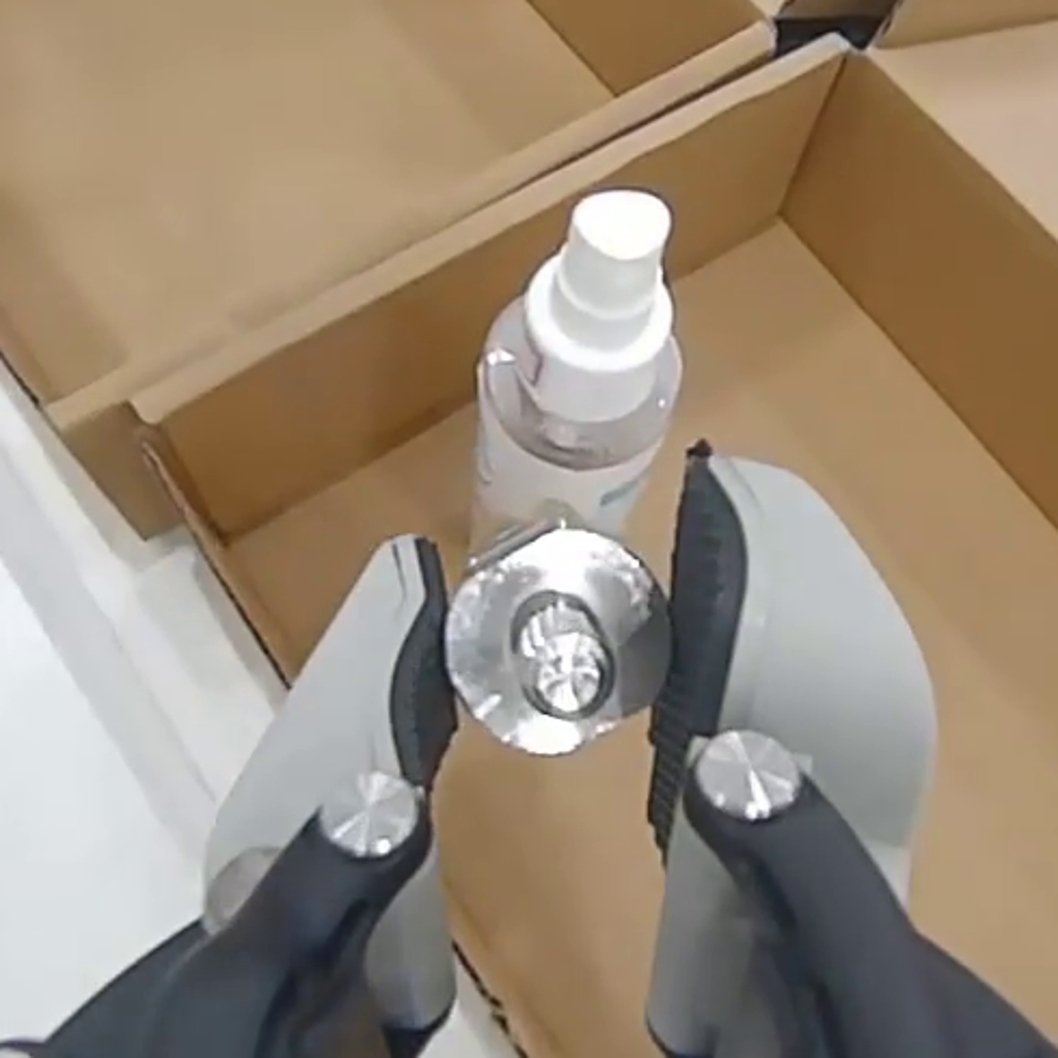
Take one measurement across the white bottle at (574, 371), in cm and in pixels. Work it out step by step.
Actual span ≈ 3.9 cm
Edge pixels: (478, 368), (678, 376)
Span in the image = √((678 - 478)² + (376 - 368)²) = 200 px
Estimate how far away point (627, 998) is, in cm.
24.6
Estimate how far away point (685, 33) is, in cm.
29.9
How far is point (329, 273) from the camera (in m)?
0.234
